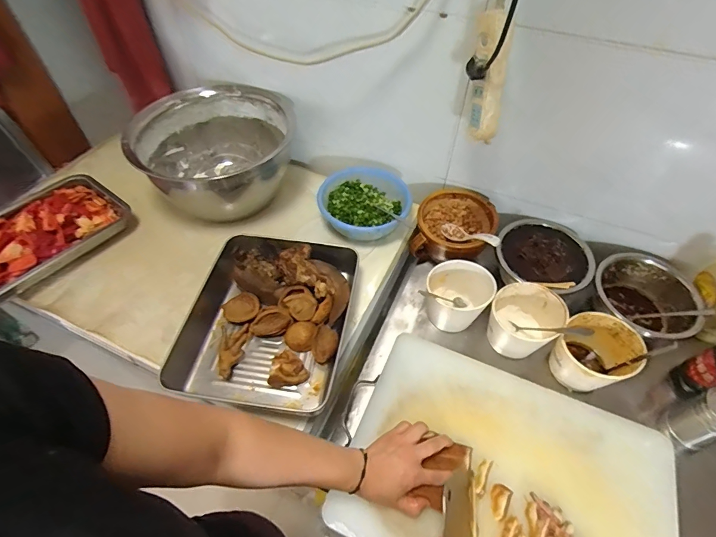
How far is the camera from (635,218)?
76.9 centimetres

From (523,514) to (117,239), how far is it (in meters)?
0.799

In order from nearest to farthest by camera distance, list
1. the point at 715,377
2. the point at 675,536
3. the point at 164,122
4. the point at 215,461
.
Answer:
the point at 215,461 < the point at 675,536 < the point at 715,377 < the point at 164,122

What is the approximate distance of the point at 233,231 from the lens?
2.511 feet

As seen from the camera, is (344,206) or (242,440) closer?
(242,440)

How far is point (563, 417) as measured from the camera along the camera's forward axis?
614 millimetres

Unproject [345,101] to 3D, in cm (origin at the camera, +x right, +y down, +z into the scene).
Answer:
(-2.6, -35.3, 83.9)

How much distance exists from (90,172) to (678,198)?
1226 millimetres

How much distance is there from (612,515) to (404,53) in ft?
2.472

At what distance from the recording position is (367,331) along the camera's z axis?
0.719 metres

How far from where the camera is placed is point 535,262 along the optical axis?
72.9cm

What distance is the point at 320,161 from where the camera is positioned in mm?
924

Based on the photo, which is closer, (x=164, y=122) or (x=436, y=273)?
(x=436, y=273)

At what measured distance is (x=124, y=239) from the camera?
29.19 inches

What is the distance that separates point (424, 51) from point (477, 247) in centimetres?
34.7

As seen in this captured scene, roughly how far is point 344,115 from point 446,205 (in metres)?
0.295

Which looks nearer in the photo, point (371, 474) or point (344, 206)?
point (371, 474)

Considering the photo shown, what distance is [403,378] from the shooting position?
2.096 ft

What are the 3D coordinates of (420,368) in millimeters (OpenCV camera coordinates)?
(103, 163, 650)

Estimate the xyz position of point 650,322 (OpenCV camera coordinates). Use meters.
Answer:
(0.531, 0.099, 0.721)

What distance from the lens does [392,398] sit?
0.623m

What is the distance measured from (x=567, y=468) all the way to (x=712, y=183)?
537mm

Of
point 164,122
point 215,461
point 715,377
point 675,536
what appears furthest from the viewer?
point 164,122
